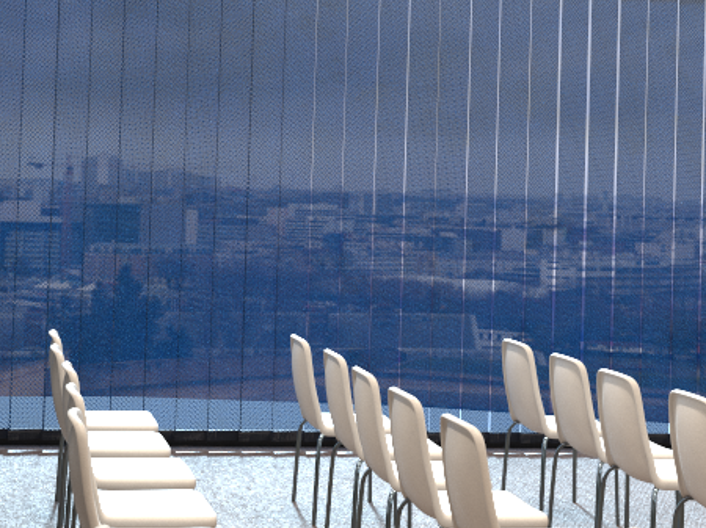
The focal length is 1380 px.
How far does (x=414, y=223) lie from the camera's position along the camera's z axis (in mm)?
8948

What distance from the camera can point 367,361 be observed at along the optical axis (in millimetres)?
8948

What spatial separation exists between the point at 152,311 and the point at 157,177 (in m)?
0.83

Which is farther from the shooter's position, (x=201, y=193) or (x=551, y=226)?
(x=551, y=226)

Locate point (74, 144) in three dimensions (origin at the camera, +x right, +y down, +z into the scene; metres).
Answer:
(-1.72, -0.74, 8.38)

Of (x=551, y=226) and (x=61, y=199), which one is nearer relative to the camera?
(x=61, y=199)

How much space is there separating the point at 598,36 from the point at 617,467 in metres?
3.66

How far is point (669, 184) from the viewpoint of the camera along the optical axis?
939cm

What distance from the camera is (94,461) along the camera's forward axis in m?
5.81

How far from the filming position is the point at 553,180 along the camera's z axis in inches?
362

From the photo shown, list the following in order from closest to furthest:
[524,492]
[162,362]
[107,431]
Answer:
[107,431]
[524,492]
[162,362]

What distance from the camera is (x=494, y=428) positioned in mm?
9154

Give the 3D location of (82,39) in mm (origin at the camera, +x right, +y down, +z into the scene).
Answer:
(-1678, -1391, 8353)

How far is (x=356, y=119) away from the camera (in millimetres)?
8818

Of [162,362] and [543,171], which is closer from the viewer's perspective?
[162,362]

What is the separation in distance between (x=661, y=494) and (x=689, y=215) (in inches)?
84.7

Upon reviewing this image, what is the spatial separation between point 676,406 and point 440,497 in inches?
40.8

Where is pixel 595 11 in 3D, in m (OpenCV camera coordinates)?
(1.59, -1.67, 9.16)

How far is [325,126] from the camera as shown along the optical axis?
28.7 ft

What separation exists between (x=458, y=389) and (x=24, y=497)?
10.2 ft

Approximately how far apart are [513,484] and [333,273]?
1.73 metres

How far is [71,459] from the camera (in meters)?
4.38

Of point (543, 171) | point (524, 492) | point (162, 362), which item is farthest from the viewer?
point (543, 171)
